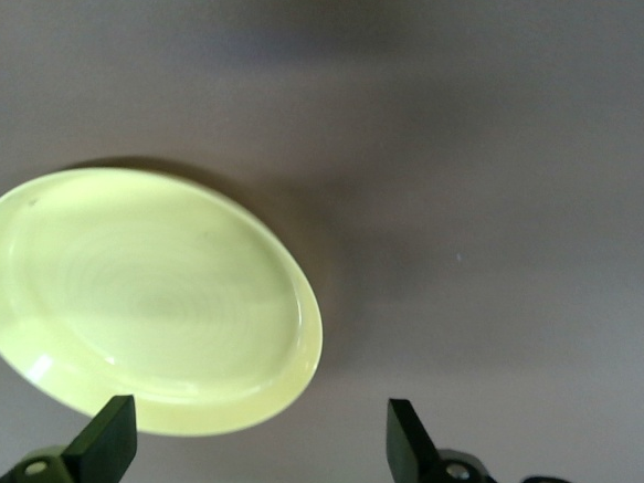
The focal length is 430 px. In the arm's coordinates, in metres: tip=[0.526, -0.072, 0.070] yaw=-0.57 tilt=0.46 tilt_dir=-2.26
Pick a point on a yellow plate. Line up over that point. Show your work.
Yellow plate: at (115, 280)
Going straight down, the gripper lands at: (279, 290)
Offset right in the picture: about -0.088 m
Offset up in the picture: about 0.002 m
Picture right, in the arm's axes = (cos(yaw), sin(yaw)) = (cos(-0.57), sin(-0.57)) = (0.842, -0.540)
Picture up, in the arm's axes = (-sin(yaw), cos(yaw)) = (0.540, 0.842)
Move = offset right * picture right + offset up * picture up = -0.088 * (0.842, -0.540) + 0.002 * (0.540, 0.842) = (-0.073, 0.049) m
Goal = tip + move = (0.526, -0.072) + (-0.073, 0.049) = (0.453, -0.023) m
Distance to move = sqrt((-0.073)^2 + 0.049^2) = 0.088 m
Lined up before moving (within 0.02 m)? 0.088 >= 0.02, so no
